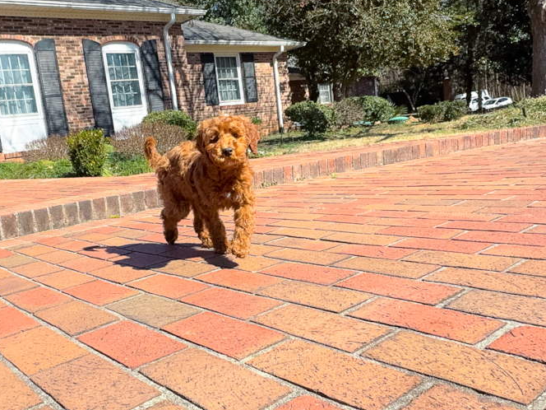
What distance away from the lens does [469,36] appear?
25.6 metres

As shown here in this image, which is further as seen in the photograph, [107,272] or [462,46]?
[462,46]

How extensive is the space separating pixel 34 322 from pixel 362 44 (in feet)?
51.5

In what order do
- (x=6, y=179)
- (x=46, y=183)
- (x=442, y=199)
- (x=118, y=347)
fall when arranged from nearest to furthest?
(x=118, y=347)
(x=442, y=199)
(x=46, y=183)
(x=6, y=179)

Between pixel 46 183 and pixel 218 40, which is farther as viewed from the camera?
pixel 218 40

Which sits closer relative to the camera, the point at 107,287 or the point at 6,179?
the point at 107,287

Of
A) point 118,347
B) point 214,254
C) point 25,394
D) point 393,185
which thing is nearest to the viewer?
point 25,394

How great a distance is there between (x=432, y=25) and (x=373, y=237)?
1650 centimetres

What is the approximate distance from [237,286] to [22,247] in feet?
6.74

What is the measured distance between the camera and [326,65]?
18931 millimetres

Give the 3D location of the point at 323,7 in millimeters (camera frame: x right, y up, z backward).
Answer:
(1742, 6872, -16336)

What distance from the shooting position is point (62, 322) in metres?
1.93

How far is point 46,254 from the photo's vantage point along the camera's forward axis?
310cm

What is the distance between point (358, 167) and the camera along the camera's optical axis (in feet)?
20.4

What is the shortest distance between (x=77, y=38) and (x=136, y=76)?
1995 mm

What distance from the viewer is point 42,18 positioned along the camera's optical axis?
11831 mm

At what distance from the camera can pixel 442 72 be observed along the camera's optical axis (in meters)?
31.8

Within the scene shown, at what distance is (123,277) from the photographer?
248 centimetres

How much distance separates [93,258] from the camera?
115 inches

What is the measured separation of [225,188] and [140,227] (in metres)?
1.56

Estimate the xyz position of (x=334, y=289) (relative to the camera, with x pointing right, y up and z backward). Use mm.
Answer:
(259, -362, -2083)

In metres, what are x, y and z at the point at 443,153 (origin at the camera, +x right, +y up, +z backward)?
(2.45, 0.75, -7.07)

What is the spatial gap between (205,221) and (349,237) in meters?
0.87
